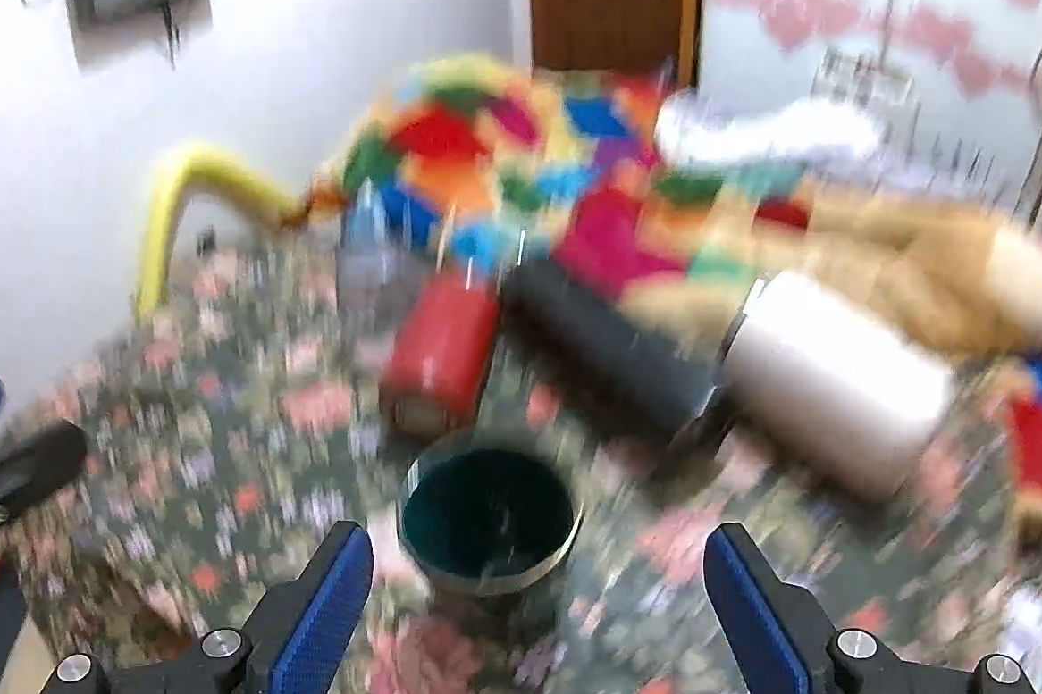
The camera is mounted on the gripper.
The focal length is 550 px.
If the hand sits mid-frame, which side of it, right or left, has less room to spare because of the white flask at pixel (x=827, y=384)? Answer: right
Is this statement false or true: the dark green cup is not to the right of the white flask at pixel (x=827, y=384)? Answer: true
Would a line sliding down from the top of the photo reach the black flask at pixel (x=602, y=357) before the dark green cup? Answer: yes
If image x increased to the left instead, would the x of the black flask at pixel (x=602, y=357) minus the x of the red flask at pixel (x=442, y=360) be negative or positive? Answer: negative
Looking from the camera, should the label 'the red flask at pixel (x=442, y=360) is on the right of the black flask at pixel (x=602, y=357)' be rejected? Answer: yes
